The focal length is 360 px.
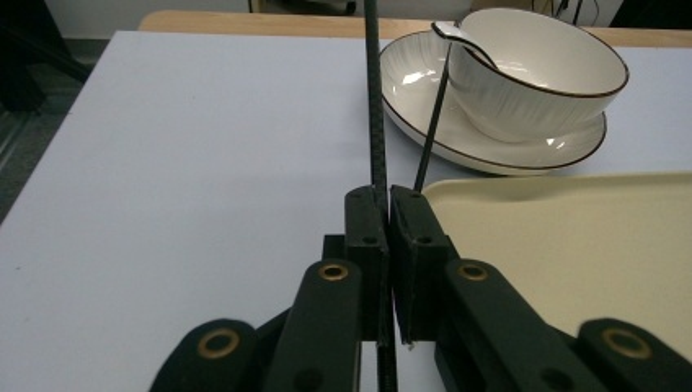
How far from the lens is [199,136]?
0.255 meters

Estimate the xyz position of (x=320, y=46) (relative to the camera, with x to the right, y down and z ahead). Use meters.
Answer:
(-0.026, -0.149, 0.351)

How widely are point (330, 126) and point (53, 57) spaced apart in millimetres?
1220

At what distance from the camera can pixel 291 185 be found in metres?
0.233

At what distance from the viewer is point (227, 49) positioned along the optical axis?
0.331 m

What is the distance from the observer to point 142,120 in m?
0.260

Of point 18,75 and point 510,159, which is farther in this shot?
point 18,75

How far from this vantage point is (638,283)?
0.688 ft

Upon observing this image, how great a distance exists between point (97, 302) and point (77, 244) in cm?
4.1

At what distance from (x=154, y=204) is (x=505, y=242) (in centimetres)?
21.5

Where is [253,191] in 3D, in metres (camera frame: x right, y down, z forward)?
(-0.059, -0.003, 0.227)

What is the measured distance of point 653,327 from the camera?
0.632 feet

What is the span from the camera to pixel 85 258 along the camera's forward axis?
0.616ft

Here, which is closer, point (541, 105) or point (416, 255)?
point (416, 255)

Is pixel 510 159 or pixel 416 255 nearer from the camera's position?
pixel 416 255

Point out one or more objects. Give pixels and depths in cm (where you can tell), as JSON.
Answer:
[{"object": "plate", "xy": [498, 151], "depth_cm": 26.4}, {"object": "chopstick", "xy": [374, 98]}, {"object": "bowl", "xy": [536, 69], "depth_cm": 28.2}]

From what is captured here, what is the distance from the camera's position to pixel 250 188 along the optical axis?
0.229 m

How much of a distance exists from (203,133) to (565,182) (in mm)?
260
